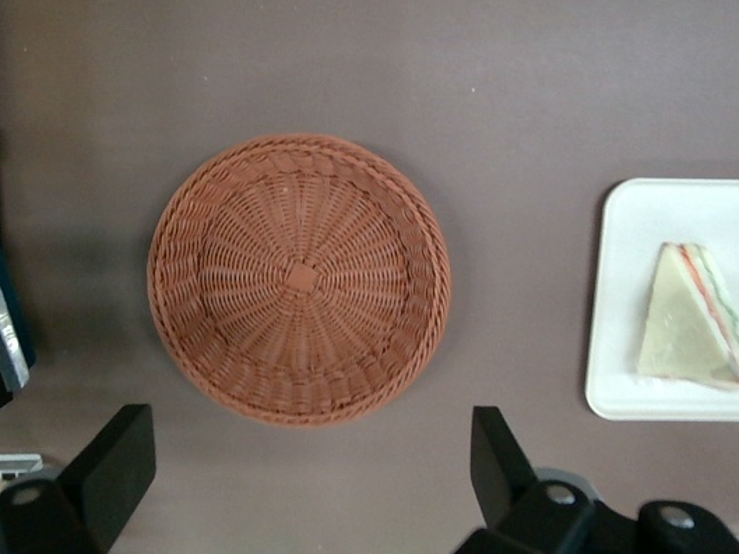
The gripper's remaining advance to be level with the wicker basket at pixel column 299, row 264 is 39.4cm.
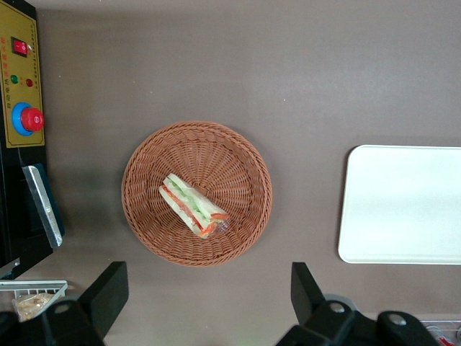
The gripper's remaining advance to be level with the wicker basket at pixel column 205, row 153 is 41.3cm.
